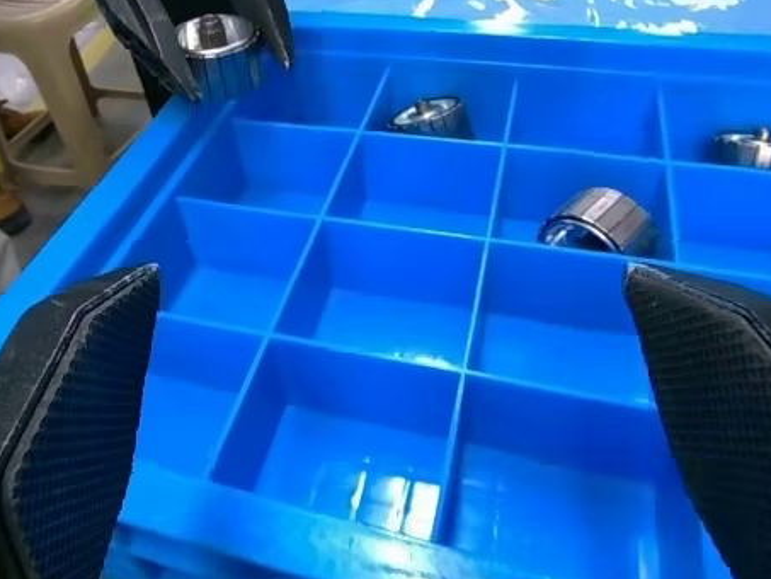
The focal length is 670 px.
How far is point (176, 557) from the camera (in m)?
0.14
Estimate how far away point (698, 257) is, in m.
0.22
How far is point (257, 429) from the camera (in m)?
0.18
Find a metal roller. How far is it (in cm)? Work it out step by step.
Position in the image: (599, 220)
Opposite edges: (555, 213), (656, 227)
Size in pixels = sqrt((656 - 555)**2 + (227 - 213)**2) = 102 px
Physical size ~ 3.1 cm
Depth = focal length * physical size / size in pixels = 670 * 3.1 / 102 = 20.4 cm
